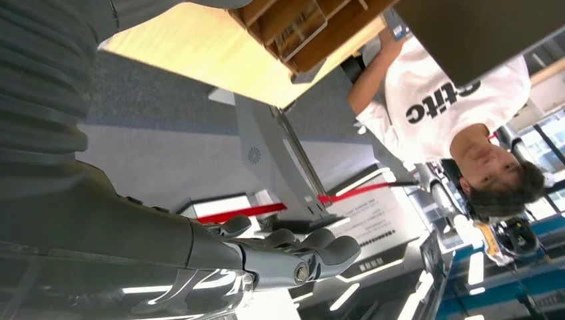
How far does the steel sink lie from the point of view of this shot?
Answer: no steel sink in view
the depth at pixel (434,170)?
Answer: 1.96 m
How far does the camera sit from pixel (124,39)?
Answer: 0.35 m
